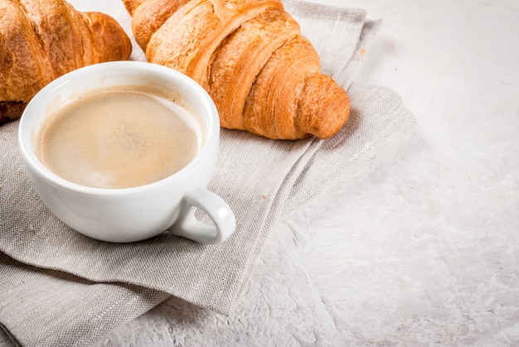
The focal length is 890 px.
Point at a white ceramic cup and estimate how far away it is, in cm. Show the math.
Pixel: (141, 199)
Endpoints: (31, 101), (230, 233)
Size in pixels = sqrt((230 - 31)**2 + (233 - 101)**2) = 239 px
Physical size ~ 11.2 cm
Distance from the camera = focal length * physical size / size in pixels = 890 * 11.2 / 239 = 41.7 cm
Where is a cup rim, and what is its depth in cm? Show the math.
Pixel: (114, 70)
Endpoints: (18, 133), (217, 115)
Size in pixels = sqrt((217 - 18)**2 + (133 - 115)**2) = 200 px
Physical size ~ 9.6 cm
Distance from the camera = focal length * physical size / size in pixels = 890 * 9.6 / 200 = 42.7 cm
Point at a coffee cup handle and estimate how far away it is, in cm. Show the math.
Pixel: (213, 213)
Endpoints: (180, 211), (235, 226)
Size in pixels = sqrt((235 - 180)**2 + (226 - 211)**2) = 57 px
Physical size ~ 2.7 cm
Distance from the camera = focal length * physical size / size in pixels = 890 * 2.7 / 57 = 42.2 cm
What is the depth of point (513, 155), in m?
0.522
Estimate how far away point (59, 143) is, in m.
0.434
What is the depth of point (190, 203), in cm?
41.8
